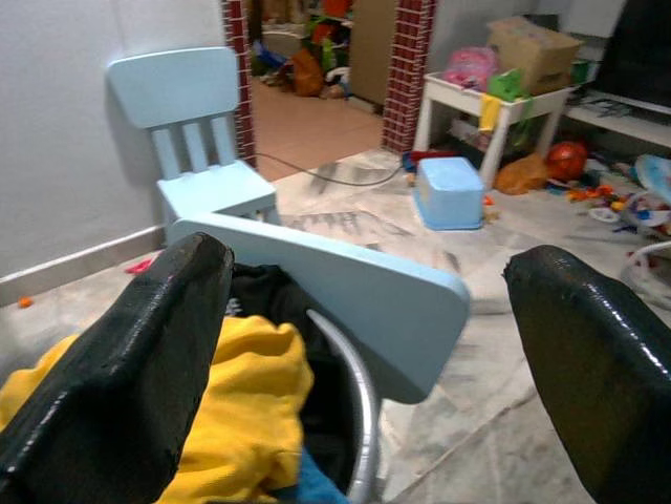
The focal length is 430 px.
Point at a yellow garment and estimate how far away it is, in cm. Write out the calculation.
Position in the image: (490, 104)
Opposite edges: (488, 131), (491, 95)
Size in the image = sqrt((491 - 488)^2 + (131 - 95)^2) = 36 px
True size: about 13.5 cm
Depth = focal length * true size / size in the image = 430 * 13.5 / 36 = 161.2 cm
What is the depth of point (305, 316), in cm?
46.3
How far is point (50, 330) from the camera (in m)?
1.17
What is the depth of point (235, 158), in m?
1.43
